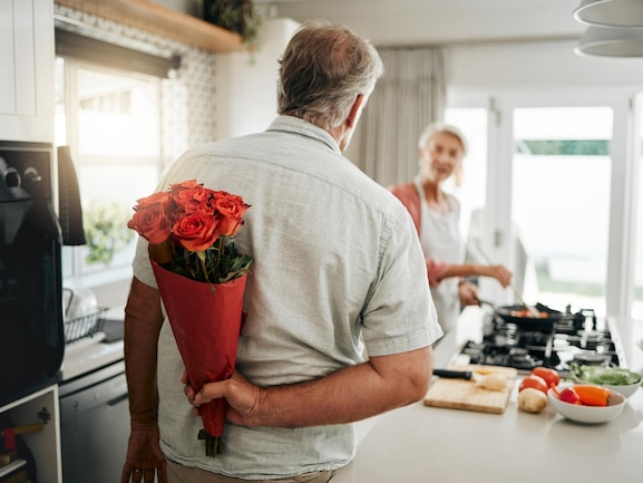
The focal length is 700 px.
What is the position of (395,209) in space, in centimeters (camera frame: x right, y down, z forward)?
(14, -6, 130)

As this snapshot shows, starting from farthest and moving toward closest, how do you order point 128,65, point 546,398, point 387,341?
point 128,65, point 546,398, point 387,341

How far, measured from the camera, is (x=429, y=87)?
15.1 feet

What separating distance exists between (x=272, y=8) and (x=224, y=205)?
4.00 metres

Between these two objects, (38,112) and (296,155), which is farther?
(38,112)

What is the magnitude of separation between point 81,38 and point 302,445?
2.54 m

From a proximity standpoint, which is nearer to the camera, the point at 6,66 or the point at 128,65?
the point at 6,66

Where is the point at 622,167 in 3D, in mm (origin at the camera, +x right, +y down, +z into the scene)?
(1904, -465, 4448)

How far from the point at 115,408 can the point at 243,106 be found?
229cm

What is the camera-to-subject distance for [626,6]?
184 cm

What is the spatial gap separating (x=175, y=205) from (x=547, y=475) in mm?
927

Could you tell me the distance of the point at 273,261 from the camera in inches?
50.6

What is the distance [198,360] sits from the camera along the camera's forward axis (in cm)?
123

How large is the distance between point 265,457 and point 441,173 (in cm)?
223

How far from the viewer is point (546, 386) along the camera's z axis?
6.21ft

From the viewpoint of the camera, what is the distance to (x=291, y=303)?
129cm

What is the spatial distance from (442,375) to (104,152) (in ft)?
7.65

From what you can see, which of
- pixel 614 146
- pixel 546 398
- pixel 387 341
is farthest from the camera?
pixel 614 146

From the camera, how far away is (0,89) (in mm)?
1877

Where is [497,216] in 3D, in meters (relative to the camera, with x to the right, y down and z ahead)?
(1.20, -0.17, 4.78)

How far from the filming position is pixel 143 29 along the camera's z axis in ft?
12.1

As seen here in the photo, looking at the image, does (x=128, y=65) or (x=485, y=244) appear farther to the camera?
(x=485, y=244)

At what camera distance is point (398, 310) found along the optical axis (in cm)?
128
